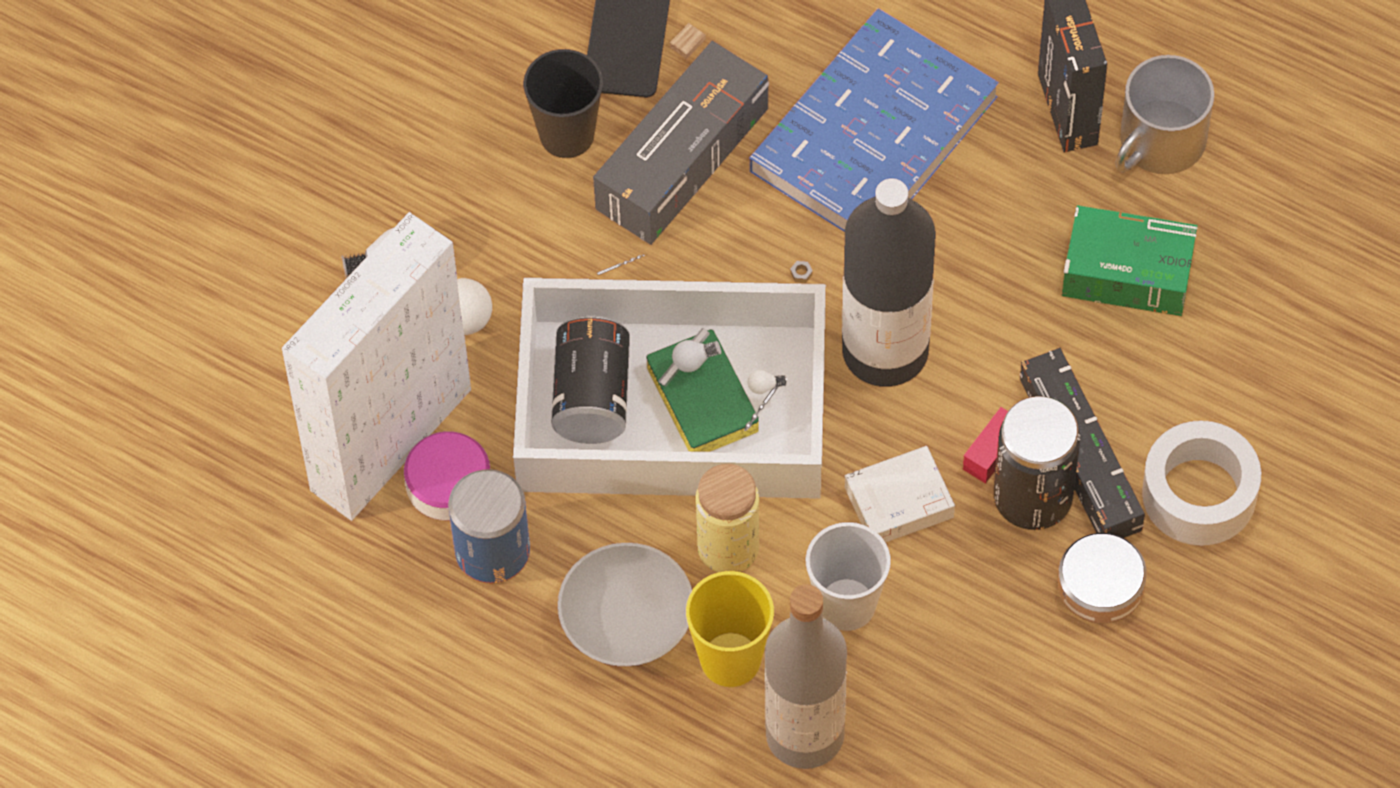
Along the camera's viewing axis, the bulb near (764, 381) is 4.63 meters out.
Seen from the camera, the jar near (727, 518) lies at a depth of 4.48 meters.
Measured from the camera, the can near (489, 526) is 4.50 meters away.
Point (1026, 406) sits 4.51 meters from the camera.
